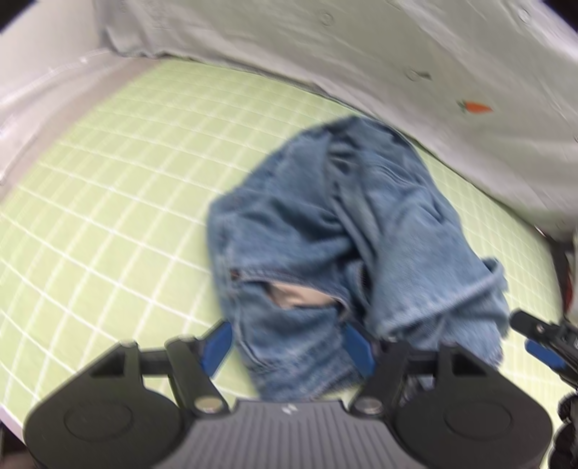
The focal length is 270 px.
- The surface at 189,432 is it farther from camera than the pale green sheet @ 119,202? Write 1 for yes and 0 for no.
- 0
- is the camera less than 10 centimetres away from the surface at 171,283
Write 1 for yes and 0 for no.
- 0
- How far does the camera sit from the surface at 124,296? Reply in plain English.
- Close to 20.9 centimetres.
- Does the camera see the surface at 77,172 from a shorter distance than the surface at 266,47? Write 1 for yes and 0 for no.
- 1
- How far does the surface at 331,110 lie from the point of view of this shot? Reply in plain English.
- The camera is 44.1 centimetres from the surface at 331,110.
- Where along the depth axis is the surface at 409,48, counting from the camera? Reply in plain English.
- About 31.9 centimetres.
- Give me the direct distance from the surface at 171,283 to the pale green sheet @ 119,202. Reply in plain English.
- I'd say 11.7 centimetres.
